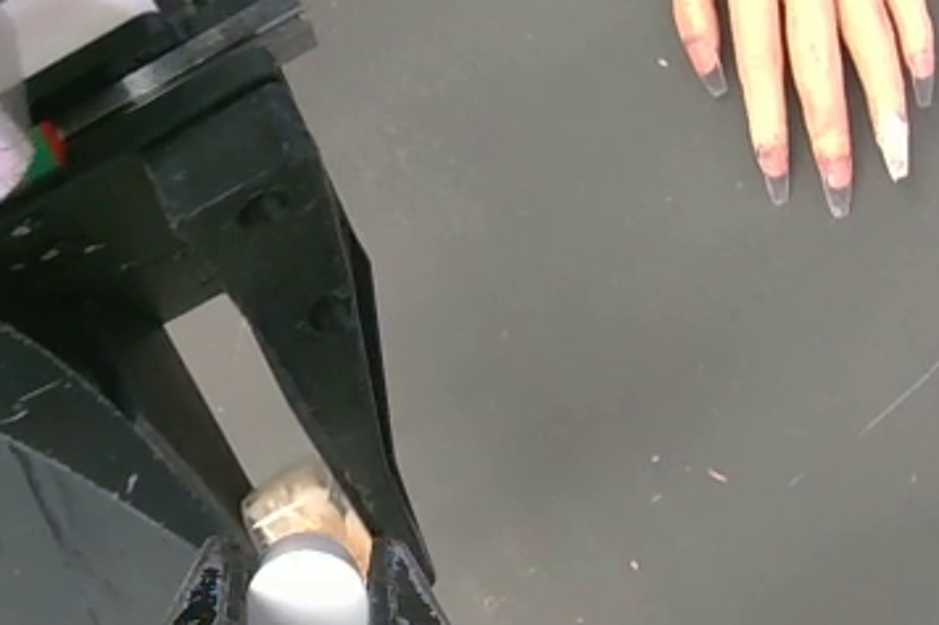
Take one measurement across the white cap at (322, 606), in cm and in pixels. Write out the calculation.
True size ≈ 1.4 cm
Endpoints: (249, 606), (367, 606)
Size in pixels = 367 - 249 = 118 px
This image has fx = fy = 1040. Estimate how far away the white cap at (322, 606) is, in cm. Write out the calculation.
Depth = focal length * true size / size in pixels = 1040 * 1.4 / 118 = 12.3 cm
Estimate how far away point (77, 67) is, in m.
0.138
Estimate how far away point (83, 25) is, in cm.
13.2
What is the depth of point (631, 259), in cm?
43.6
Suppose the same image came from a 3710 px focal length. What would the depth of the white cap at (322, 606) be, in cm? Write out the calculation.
Depth = focal length * true size / size in pixels = 3710 * 1.4 / 118 = 44.0 cm
